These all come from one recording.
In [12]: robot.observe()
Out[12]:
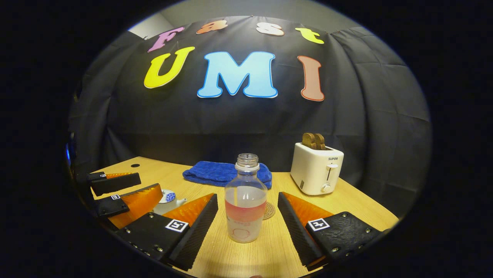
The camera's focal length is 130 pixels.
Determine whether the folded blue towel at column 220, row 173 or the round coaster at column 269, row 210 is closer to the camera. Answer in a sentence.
The nearer one is the round coaster.
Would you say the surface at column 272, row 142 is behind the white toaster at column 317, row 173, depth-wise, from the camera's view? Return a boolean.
true
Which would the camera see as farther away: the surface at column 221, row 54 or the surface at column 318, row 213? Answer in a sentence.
I think the surface at column 221, row 54.
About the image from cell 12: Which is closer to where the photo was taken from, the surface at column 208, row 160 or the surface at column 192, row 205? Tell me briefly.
Closer: the surface at column 192, row 205
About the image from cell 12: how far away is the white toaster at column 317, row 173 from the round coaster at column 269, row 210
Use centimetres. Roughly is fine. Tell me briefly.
About 18cm.
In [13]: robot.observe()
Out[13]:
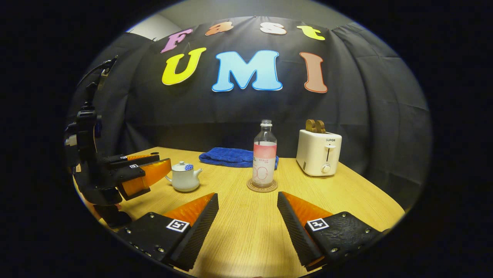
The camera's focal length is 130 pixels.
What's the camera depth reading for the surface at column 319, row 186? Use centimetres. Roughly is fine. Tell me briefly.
Somewhere near 30cm.
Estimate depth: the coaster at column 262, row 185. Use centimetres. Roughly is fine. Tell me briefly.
Somewhere near 30cm.
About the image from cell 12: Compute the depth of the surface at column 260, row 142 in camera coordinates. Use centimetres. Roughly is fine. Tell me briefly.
52cm from the camera.
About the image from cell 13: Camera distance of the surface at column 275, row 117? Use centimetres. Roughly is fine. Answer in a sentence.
The camera is 57cm from the surface at column 275, row 117.
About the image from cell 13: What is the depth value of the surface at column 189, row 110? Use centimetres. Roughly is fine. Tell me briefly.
Looks like 59cm.
